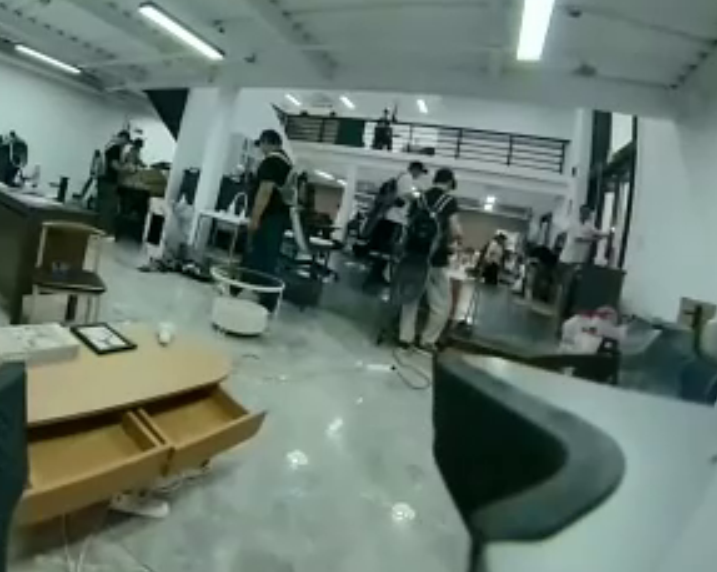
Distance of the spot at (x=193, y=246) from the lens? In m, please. 4.754 m
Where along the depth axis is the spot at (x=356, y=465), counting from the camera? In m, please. 1.808 m
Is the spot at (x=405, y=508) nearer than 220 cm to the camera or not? Yes
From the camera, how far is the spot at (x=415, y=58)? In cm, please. 359.8 cm
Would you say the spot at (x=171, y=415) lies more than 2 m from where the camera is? No
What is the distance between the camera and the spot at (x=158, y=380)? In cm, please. 109.5 cm
